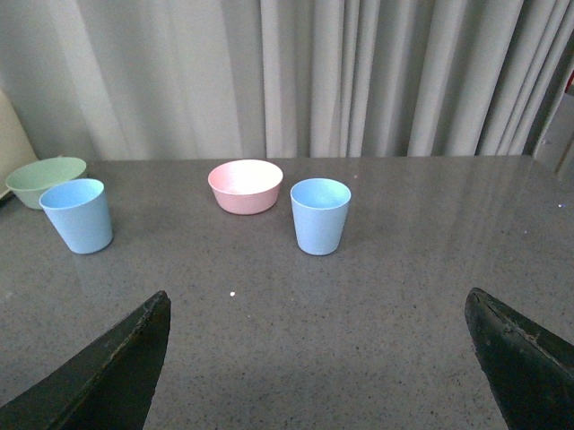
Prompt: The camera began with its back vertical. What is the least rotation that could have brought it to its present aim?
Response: 33°

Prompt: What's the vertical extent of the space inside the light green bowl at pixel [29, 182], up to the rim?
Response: 26 mm

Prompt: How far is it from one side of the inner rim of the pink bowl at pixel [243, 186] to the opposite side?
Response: 117 mm

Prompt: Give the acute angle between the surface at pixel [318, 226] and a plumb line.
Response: 9°

